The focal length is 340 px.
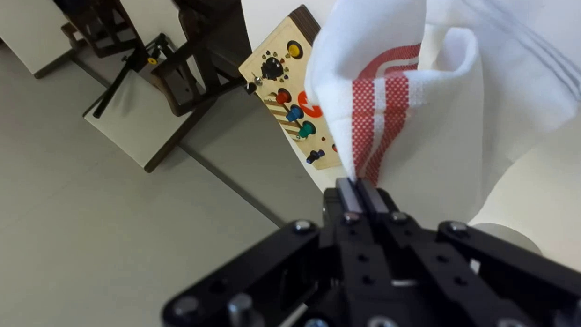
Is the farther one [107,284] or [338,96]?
[107,284]

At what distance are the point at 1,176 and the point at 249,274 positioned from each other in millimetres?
1972

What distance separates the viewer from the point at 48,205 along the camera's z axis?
1530mm

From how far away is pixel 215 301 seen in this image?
85mm

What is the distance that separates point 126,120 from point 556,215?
168.0 cm

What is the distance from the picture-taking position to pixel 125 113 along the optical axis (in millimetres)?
1629

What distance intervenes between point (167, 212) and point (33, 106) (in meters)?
0.97

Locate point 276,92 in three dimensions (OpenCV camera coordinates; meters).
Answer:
(-0.020, -0.103, 0.497)

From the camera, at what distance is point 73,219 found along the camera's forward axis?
1516mm

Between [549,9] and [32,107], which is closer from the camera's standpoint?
[549,9]

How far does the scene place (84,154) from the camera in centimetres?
170.3

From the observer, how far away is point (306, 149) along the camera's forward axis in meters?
0.55

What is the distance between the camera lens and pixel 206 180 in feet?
5.66

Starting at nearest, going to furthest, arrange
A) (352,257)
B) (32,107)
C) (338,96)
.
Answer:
(352,257), (338,96), (32,107)

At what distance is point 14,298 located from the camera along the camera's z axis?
4.288 ft

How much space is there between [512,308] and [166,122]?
5.617 feet

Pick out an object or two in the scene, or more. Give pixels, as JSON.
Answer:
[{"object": "towel", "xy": [437, 152]}]

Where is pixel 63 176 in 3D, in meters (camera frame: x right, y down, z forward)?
(-1.074, 0.061, 1.620)
